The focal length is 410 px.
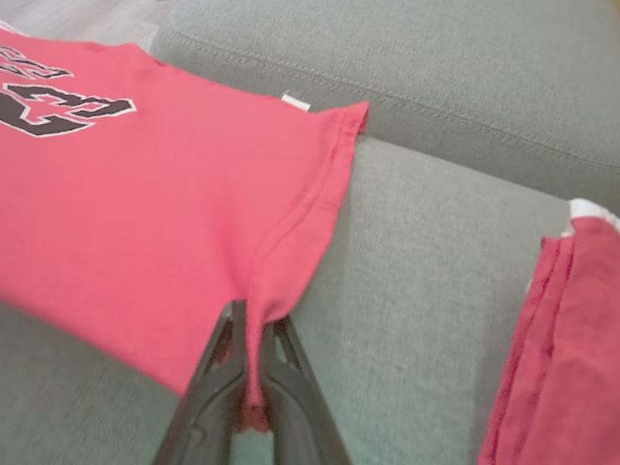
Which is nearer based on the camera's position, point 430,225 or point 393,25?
point 430,225

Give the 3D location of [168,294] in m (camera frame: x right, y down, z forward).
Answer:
(-0.052, 0.023, 0.145)

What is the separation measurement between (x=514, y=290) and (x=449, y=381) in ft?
0.243

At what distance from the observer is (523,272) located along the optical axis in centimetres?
24.0

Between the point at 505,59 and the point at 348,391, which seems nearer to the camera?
the point at 348,391

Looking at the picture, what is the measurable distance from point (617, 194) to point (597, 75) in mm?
137

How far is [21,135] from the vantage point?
0.190 metres

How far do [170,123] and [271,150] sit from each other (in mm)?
64

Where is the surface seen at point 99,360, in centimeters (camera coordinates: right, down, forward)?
(-8.4, 5.1, 15.0)

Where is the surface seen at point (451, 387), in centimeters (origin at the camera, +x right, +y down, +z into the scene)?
(6.0, 6.7, 17.8)

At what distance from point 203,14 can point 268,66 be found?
101 millimetres

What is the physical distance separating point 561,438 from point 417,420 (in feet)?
0.158

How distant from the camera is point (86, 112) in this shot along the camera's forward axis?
22.7 centimetres

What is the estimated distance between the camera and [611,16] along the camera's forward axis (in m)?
0.614

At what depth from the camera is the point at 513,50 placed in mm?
463

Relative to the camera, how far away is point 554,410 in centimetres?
15.0

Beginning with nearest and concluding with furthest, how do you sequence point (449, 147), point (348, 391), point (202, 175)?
point (348, 391) → point (202, 175) → point (449, 147)

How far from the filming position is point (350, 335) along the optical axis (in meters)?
0.184

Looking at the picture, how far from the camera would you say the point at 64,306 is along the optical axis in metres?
0.131

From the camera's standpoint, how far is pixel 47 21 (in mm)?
1043

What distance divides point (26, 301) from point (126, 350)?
42mm

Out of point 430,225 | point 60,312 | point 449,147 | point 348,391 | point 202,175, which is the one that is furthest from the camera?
point 449,147

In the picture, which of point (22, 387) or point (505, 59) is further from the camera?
point (505, 59)
